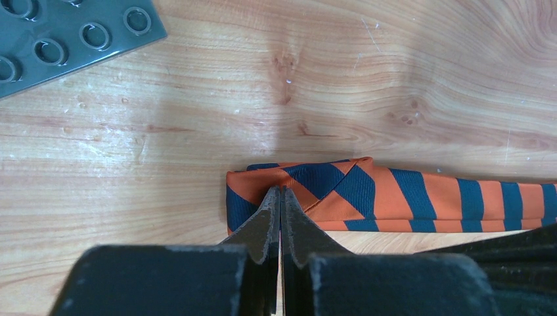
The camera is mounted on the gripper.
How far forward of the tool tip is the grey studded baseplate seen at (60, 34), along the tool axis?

Looks like 0.018 metres.

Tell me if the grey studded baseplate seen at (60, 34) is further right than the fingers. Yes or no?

No.

